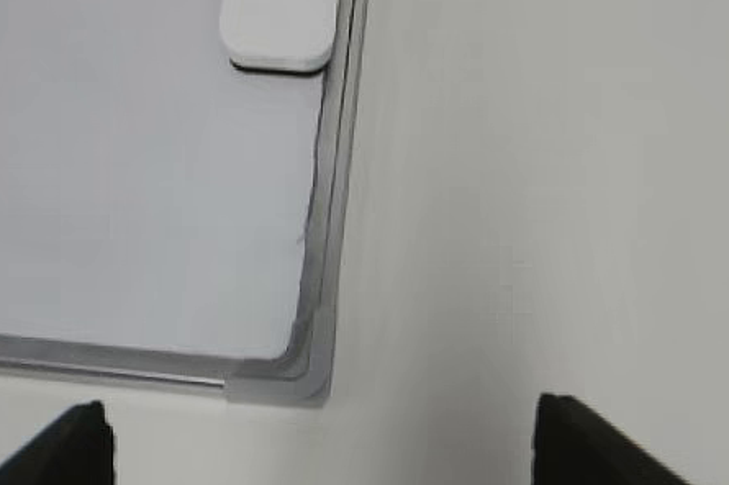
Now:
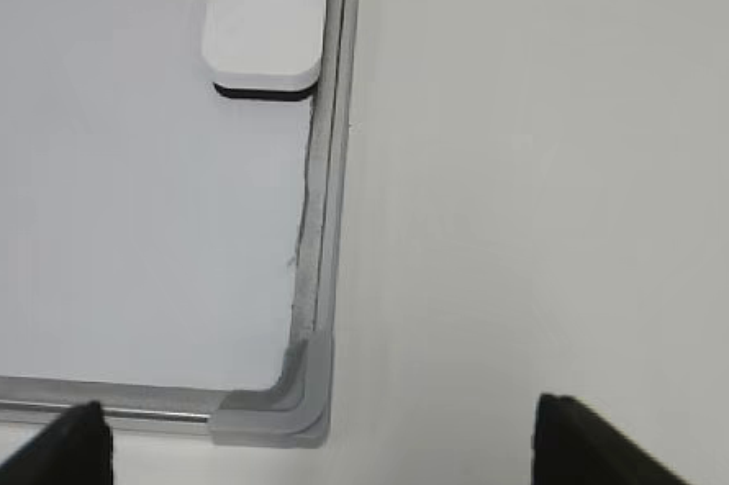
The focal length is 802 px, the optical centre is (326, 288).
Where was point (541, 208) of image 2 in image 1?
[530, 194]
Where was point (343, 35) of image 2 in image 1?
[353, 9]
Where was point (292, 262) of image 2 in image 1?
[301, 240]
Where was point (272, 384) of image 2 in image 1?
[281, 353]
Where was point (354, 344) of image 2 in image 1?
[354, 318]
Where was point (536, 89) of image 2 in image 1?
[534, 72]
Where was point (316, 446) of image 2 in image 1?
[320, 407]
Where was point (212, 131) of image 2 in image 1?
[227, 106]
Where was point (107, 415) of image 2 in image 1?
[135, 378]
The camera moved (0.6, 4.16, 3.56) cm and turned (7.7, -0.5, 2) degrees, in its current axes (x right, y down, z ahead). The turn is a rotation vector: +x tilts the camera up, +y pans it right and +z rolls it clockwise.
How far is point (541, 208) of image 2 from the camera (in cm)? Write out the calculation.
Match in image 1: (530, 194)
Lens distortion: small
With the camera's turn undone = (530, 194) rotated by (-7.7, 0.5, -2) degrees = (534, 295)
Shift in y = 295 - 208 = 87 px
Pixels from centre = 295 - 288 = 7 px
Depth = (focal length * move down - pixels from centre * move ahead) / shift = (802 * 4.16 - 7 * 3.56) / 87 = (3336.32 - 24.92) / 87 = 3311.4 / 87 = 38.1 cm
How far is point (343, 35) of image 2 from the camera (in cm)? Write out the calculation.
Match in image 1: (353, 9)
Lens distortion: small
With the camera's turn undone = (353, 9) rotated by (-7.7, 0.5, -2) degrees = (351, 124)
Shift in y = 124 - 35 = 89 px
Pixels from centre = 124 - 288 = -164 px
Depth = (focal length * move down - pixels from centre * move ahead) / shift = (802 * 4.16 - (-164) * 3.56) / 89 = (3336.32 - (-583.84)) / 89 = 3920.16 / 89 = 44.0 cm
